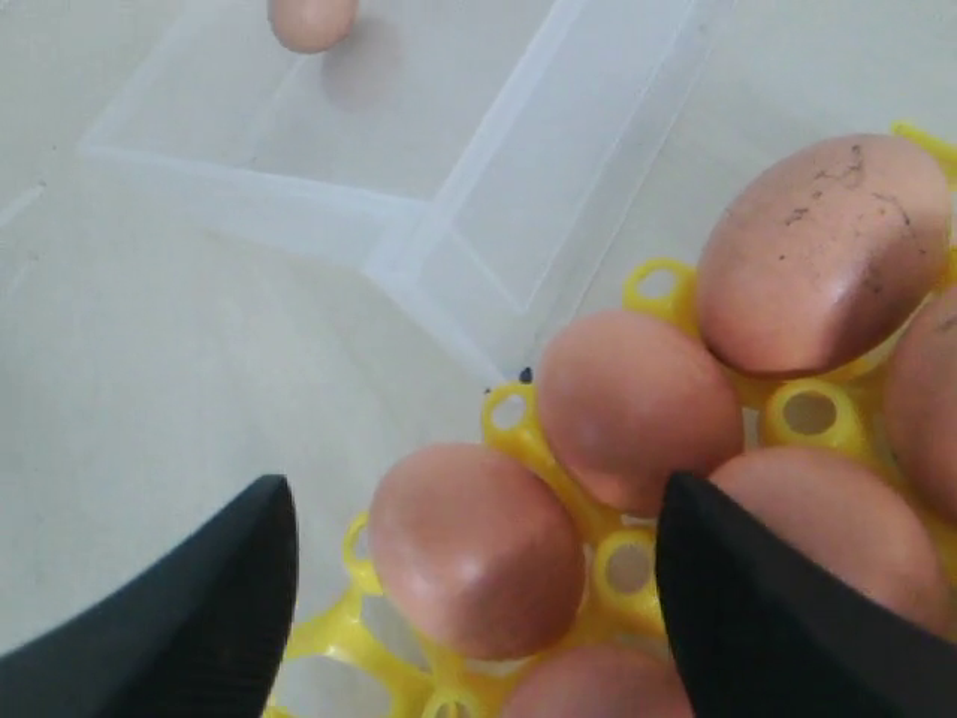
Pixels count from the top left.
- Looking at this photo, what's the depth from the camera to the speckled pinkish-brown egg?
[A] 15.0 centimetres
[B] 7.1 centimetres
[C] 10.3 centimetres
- A
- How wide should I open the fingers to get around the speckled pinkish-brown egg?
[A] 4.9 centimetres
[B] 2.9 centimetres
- A
